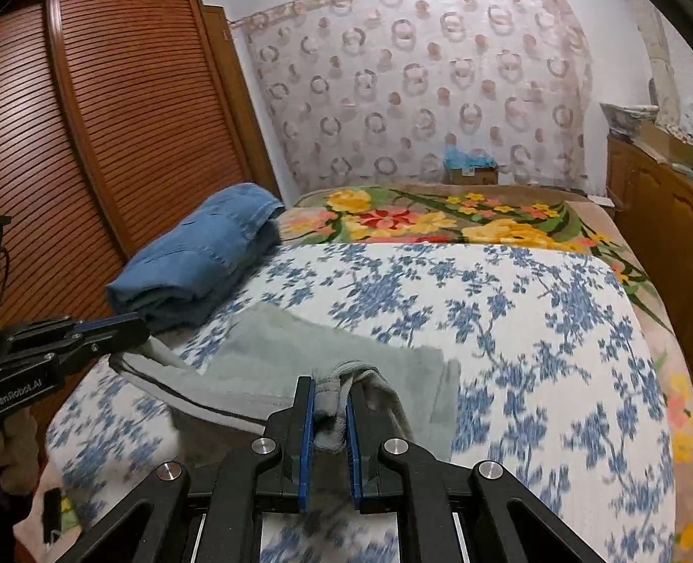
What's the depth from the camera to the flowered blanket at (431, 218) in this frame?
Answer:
111.7 cm
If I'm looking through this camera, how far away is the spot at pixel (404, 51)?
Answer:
151.4 cm
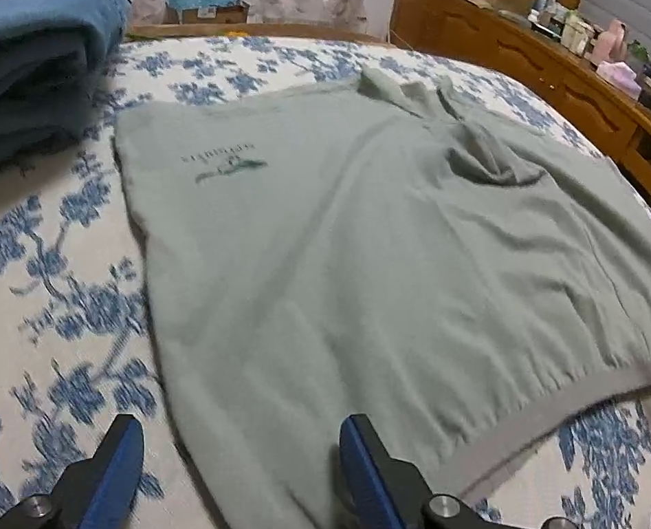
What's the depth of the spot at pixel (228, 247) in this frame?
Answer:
17.0 cm
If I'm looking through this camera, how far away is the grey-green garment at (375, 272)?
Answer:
17.9 cm
